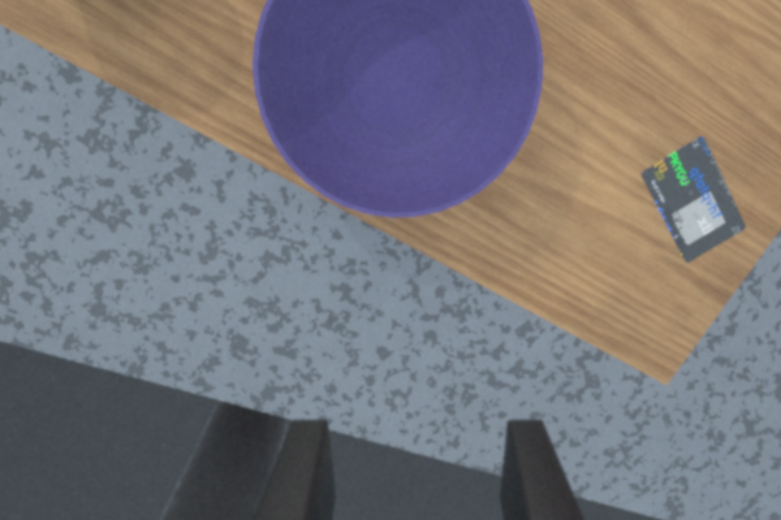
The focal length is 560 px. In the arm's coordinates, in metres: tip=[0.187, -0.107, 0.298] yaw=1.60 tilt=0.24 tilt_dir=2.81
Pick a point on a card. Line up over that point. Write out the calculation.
Card: pixel (694, 199)
Spot straight below the gripper: (378, 183)
Gap right in the picture ≈ 0.243 m
Gap up in the picture ≈ -0.023 m
Picture right, in the arm's axes = (cos(yaw), sin(yaw)) = (cos(1.60), sin(1.60)) = (-0.029, 1.000)
Picture up, in the arm's axes = (-sin(yaw), cos(yaw)) = (-1.000, -0.029)
Move = gap right * picture right + gap up * picture up = 0.243 * (-0.029, 1.000) + (-0.023) * (-1.000, -0.029) = (0.016, 0.244) m
Target = tip + move = (0.187, -0.107) + (0.016, 0.244) = (0.203, 0.137) m
Distance to move = sqrt(0.016^2 + 0.244^2) = 0.245 m
Already lined up (within 0.02 m)? 0.245 >= 0.02, so no
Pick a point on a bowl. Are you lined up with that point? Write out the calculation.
Bowl: pixel (397, 68)
Spot straight below the gripper: (378, 183)
Gap right in the picture ≈ 0.016 m
Gap up in the picture ≈ 0.076 m
Picture right, in the arm's axes = (cos(yaw), sin(yaw)) = (cos(1.60), sin(1.60)) = (-0.029, 1.000)
Picture up, in the arm's axes = (-sin(yaw), cos(yaw)) = (-1.000, -0.029)
Move = gap right * picture right + gap up * picture up = 0.016 * (-0.029, 1.000) + 0.076 * (-1.000, -0.029) = (-0.076, 0.014) m
Target = tip + move = (0.187, -0.107) + (-0.076, 0.014) = (0.111, -0.093) m
Distance to move = sqrt((-0.076)^2 + 0.014^2) = 0.077 m
Lined up (within 0.02 m)? 0.077 >= 0.02, so no
